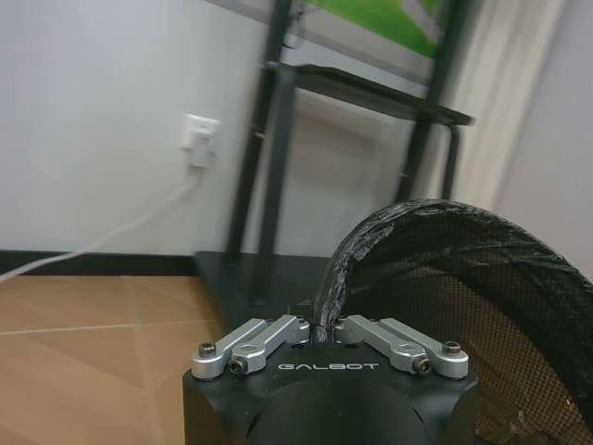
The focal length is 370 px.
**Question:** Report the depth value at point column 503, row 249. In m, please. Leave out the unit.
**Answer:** 0.256

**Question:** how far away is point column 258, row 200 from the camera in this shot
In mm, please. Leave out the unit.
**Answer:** 1052

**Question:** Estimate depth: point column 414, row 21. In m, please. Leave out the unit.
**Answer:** 1.114

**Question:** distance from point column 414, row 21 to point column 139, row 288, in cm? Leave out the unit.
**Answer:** 110.8

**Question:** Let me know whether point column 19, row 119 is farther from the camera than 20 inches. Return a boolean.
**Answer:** true

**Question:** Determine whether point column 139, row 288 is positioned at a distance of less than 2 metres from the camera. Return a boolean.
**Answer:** true

